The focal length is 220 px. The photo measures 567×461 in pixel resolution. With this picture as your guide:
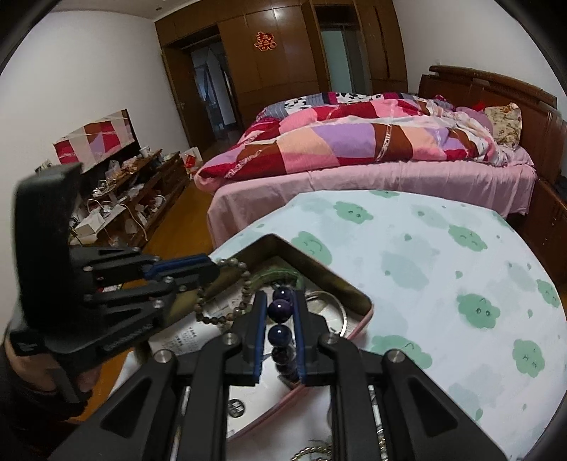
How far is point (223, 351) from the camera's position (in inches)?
2.84

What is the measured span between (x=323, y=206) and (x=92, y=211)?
1697 mm

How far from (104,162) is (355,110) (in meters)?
1.912

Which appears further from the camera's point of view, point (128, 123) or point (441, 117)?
point (128, 123)

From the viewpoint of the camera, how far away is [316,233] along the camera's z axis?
0.308 meters

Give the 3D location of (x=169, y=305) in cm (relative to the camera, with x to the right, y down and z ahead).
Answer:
(-7.0, 4.1, 12.6)

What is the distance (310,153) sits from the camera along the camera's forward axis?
0.791 metres

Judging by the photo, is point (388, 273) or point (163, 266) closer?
point (163, 266)

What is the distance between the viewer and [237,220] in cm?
89.3

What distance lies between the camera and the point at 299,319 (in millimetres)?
93

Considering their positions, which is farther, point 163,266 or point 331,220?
point 331,220

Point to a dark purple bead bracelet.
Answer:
(279,310)

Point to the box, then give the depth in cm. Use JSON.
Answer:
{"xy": [354, 292], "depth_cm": 18.4}

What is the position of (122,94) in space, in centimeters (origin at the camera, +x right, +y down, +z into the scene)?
(-165.8, -158.2, 146.6)

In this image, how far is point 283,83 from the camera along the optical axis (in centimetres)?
253.4

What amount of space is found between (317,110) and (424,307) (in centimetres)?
110.4

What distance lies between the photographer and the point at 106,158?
1.336 meters

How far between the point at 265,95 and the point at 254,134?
2121mm

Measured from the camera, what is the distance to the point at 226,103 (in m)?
4.056
